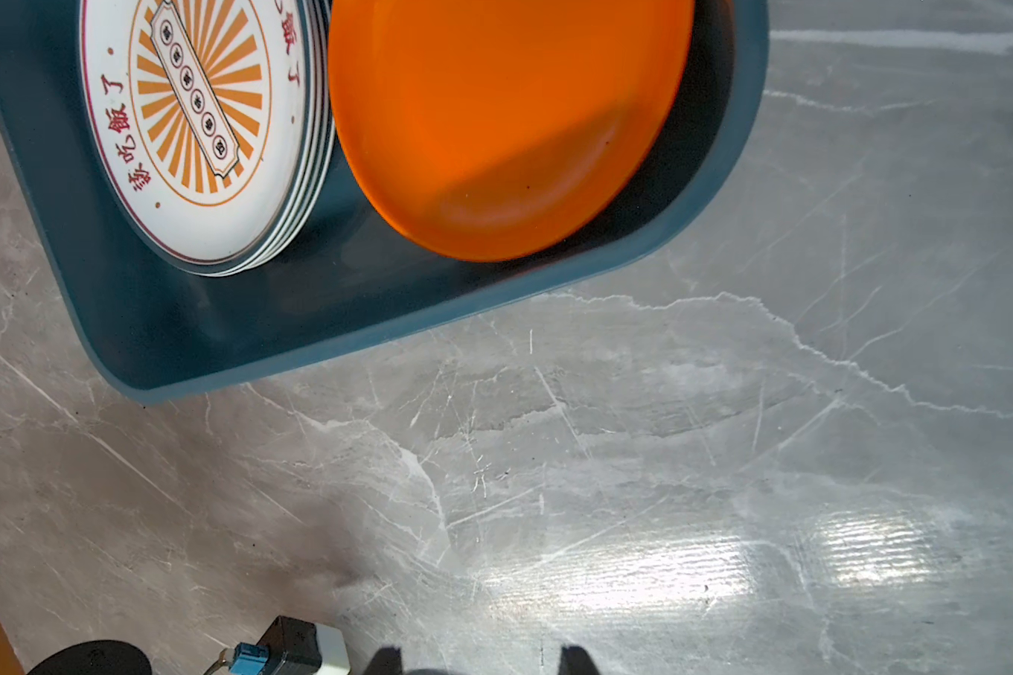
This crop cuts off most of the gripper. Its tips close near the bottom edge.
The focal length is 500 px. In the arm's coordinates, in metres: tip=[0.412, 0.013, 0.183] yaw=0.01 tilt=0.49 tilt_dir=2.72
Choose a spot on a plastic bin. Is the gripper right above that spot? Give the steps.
Plastic bin: pixel (176, 334)
Spot straight below the gripper: (624, 408)
Offset right in the picture: about -0.275 m
Offset up in the picture: about 0.019 m
Picture right, in the arm's axes = (cos(yaw), sin(yaw)) = (cos(0.01), sin(0.01)) = (1.000, 0.010)
Picture up, in the arm's axes = (-sin(yaw), cos(yaw)) = (-0.010, 1.000)
Move = offset right * picture right + offset up * picture up = -0.275 * (1.000, 0.010) + 0.019 * (-0.010, 1.000) = (-0.275, 0.016) m
Goal = tip + move = (0.412, 0.013) + (-0.275, 0.016) = (0.137, 0.029) m
Length of the move = sqrt((-0.275)^2 + 0.016^2) = 0.275 m
Lined up (within 0.02 m)? 0.275 >= 0.02, so no
